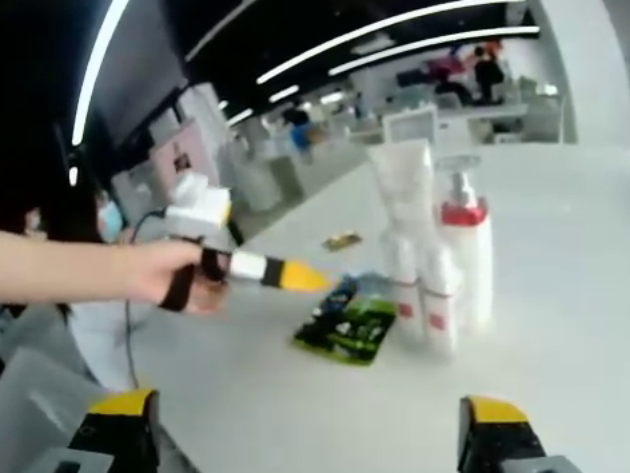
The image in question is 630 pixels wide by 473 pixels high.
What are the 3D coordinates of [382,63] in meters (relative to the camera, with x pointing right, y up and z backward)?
(1.158, 2.961, -4.081)

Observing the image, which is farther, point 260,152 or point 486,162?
point 260,152

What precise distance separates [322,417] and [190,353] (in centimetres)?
24.9

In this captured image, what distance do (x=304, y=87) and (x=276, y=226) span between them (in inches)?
184.00

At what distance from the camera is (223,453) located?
0.652 feet

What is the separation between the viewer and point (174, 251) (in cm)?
25.8

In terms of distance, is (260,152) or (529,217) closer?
(529,217)

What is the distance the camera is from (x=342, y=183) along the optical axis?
97.6 cm

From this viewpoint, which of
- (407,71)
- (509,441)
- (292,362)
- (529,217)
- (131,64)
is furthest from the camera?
(407,71)

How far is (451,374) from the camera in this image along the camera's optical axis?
0.682 ft

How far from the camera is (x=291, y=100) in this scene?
476.4cm

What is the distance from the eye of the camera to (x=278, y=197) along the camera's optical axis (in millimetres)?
3728

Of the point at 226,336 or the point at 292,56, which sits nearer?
the point at 226,336

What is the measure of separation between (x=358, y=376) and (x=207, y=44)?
447.1 cm

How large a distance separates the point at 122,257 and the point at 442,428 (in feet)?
1.075

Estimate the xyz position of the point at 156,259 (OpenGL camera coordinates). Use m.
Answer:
(-0.155, -0.020, -0.248)

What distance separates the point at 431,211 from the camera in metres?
0.227

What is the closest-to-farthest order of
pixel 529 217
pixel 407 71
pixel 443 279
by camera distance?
1. pixel 443 279
2. pixel 529 217
3. pixel 407 71

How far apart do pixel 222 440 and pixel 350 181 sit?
2.909 feet

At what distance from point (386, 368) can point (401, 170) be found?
0.181 meters

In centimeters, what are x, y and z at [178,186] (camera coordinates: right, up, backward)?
(-14.2, 5.6, -27.1)

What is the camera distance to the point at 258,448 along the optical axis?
0.198m

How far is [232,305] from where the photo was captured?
46.0 centimetres
